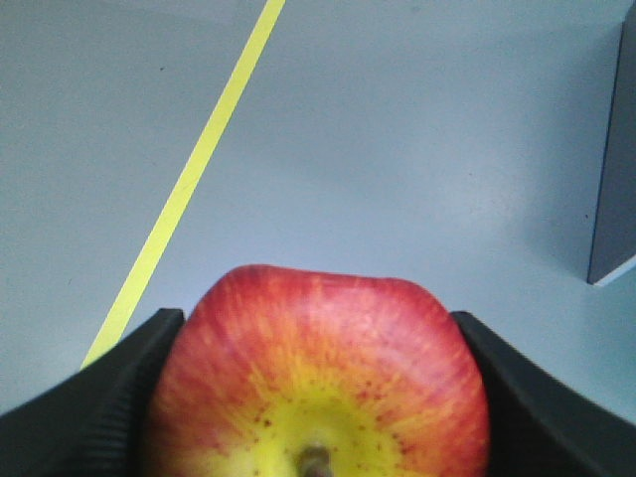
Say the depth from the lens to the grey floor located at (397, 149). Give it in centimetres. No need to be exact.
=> 126 centimetres
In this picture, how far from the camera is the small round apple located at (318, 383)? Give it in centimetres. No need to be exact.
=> 9 centimetres
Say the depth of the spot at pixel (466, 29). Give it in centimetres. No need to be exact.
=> 139 centimetres
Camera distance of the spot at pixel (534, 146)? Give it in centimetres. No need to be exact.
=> 122 centimetres
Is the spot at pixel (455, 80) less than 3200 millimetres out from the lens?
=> yes
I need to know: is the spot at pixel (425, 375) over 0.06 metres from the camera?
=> yes
